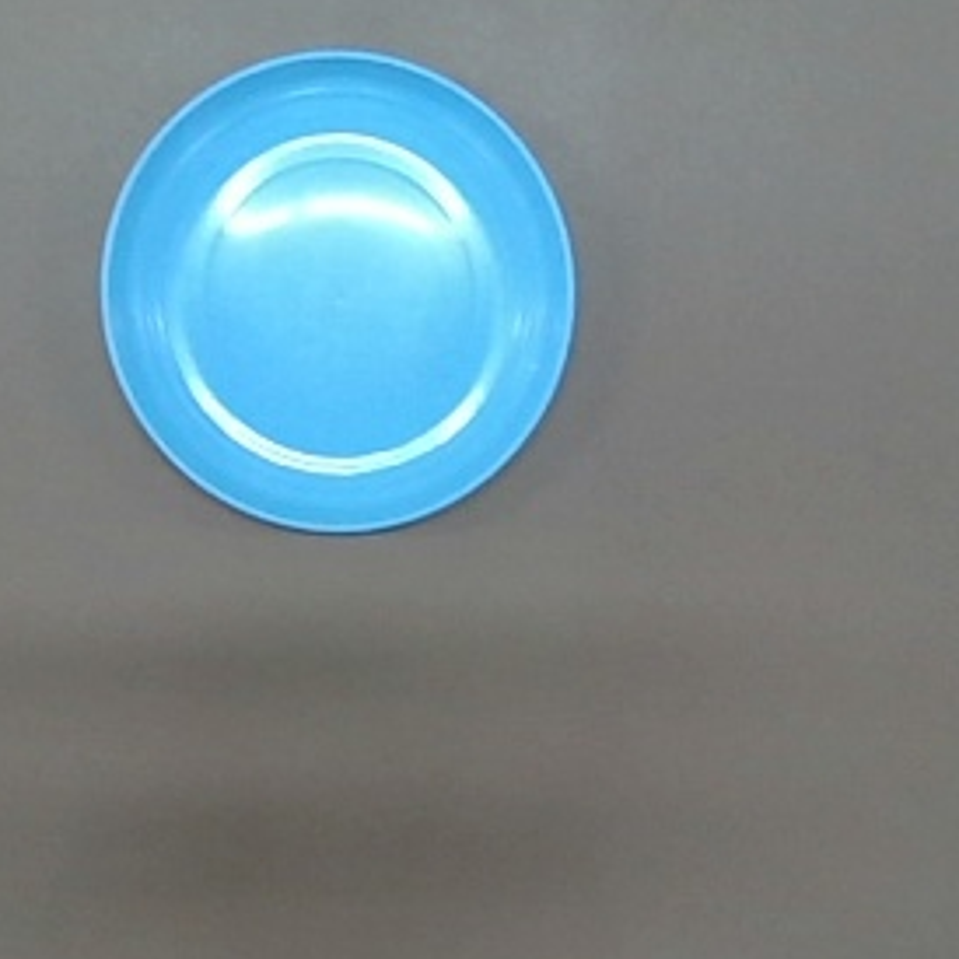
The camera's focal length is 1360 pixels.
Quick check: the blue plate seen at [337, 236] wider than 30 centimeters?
No.
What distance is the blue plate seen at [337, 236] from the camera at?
Roughly 57.8 centimeters.
